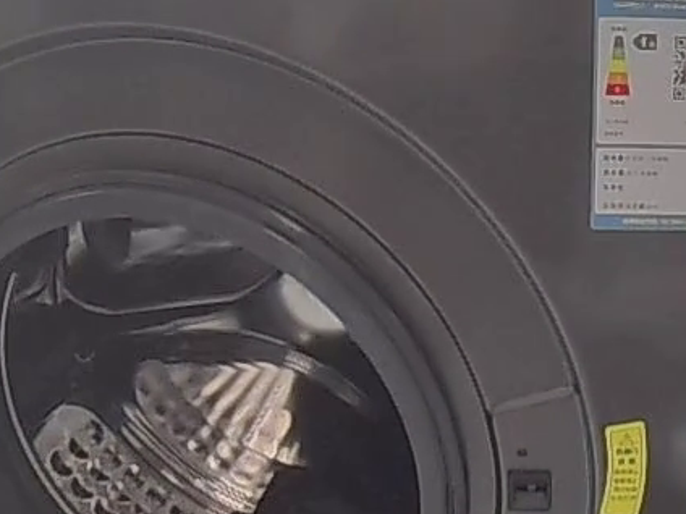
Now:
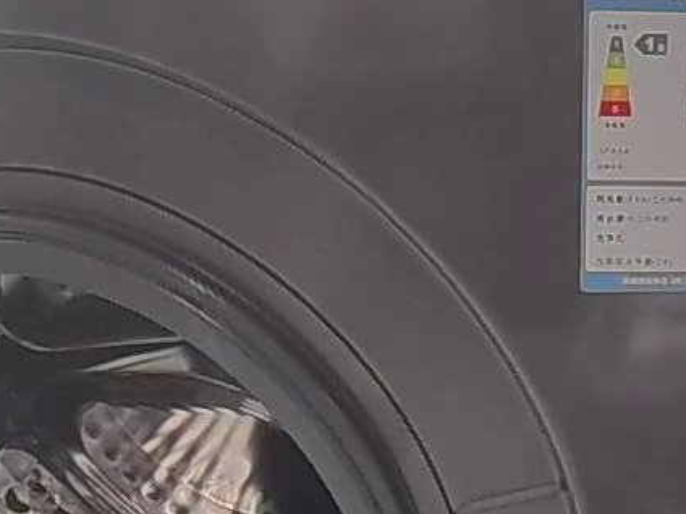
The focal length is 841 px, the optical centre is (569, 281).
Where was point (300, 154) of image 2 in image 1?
[378, 123]
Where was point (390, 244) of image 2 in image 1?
[446, 193]
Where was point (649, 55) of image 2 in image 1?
[643, 50]
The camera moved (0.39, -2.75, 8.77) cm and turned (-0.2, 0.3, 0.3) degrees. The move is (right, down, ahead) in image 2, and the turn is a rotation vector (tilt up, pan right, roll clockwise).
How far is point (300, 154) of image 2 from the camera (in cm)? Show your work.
In image 1: (378, 123)
Lens distortion: too large to triangulate
Depth: about 26.9 cm
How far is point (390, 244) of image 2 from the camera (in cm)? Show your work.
In image 1: (446, 193)
Lens distortion: small
Corrected for the turn = (446, 193) rotated by (0.2, -0.3, -0.3) degrees = (441, 191)
Parallax in y = 191 - 244 = -53 px
Pixels from centre = 191 - 281 = -90 px
Depth = (focal length * move down - pixels from centre * move ahead) / parallax = (841 * (-2.75) - (-90) * 8.77) / (-53) = (-2312.75 - (-789.3)) / (-53) = -1523.45 / (-53) = 28.7 cm
